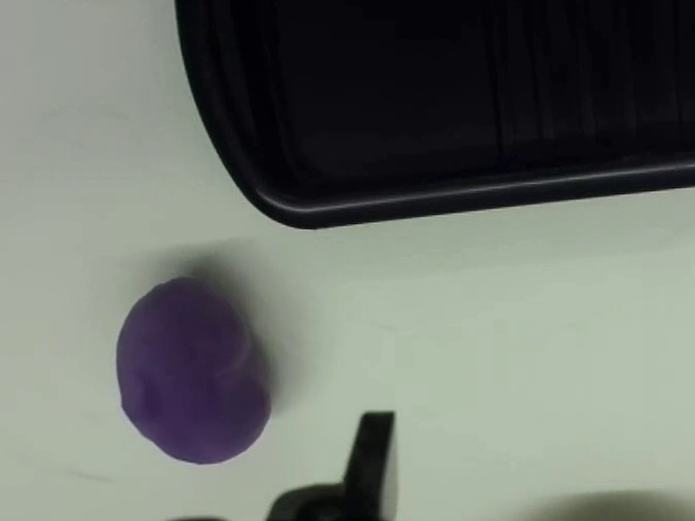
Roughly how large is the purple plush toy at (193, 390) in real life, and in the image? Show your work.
True span ≈ 8.6 cm
Edges: (156, 287), (219, 462)
Span in pixels = √((219 − 156)² + (462 − 287)²) = 186 px
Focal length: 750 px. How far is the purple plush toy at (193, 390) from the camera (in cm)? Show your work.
Distance = focal length × true span / span in pixels = 750 × 8.6 / 186 = 34.7 cm
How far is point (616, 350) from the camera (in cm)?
35.4
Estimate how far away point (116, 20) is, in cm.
34.0
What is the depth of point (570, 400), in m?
0.36
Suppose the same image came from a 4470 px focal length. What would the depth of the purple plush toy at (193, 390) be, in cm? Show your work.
Distance = focal length × true span / span in pixels = 4470 × 8.6 / 186 = 206.7 cm
